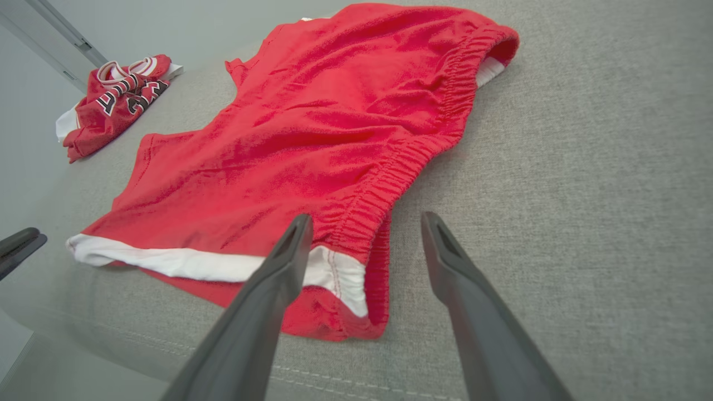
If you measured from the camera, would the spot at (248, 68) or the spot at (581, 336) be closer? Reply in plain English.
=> Looking at the spot at (248, 68) and the spot at (581, 336), the camera sits closer to the spot at (581, 336).
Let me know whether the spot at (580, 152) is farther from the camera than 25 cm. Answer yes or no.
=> No
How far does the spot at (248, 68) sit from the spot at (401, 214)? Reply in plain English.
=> As the crow flies, the spot at (401, 214) to the spot at (248, 68) is 27.6 cm.
